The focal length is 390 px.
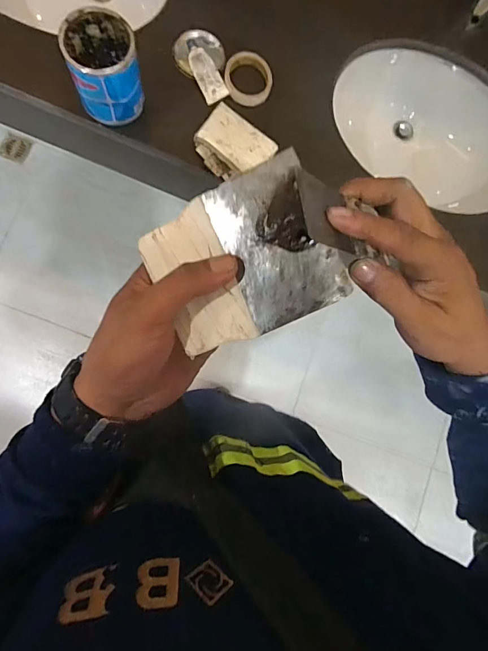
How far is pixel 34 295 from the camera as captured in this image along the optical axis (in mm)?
1418

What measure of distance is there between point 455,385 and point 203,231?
0.24m

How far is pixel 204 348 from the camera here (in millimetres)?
242

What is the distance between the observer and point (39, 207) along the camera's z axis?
149.3 centimetres

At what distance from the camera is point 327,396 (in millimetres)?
1535

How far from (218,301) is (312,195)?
8.1 cm

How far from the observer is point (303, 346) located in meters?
1.51

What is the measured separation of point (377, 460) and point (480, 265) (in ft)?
2.95

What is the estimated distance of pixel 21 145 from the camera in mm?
1486

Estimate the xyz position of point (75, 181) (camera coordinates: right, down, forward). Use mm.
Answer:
(-651, -557, 1519)

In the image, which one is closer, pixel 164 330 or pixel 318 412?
pixel 164 330

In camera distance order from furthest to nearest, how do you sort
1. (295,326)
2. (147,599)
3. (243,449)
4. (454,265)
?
(295,326) → (243,449) → (454,265) → (147,599)

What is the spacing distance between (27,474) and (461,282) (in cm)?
31.7

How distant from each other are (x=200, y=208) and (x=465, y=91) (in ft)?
3.15

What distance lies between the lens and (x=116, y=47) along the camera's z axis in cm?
65.2

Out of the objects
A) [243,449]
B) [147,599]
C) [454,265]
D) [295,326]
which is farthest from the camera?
[295,326]

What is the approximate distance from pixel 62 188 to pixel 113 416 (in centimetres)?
151.9

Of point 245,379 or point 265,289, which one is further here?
point 245,379

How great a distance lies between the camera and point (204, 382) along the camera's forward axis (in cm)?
145.1

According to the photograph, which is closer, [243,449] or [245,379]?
[243,449]

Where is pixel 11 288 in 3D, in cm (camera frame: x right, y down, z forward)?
(-83.4, -13.2, 140.9)

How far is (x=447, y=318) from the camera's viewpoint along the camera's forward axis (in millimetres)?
258

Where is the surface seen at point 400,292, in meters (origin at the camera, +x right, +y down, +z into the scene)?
(0.101, -0.021, 0.253)
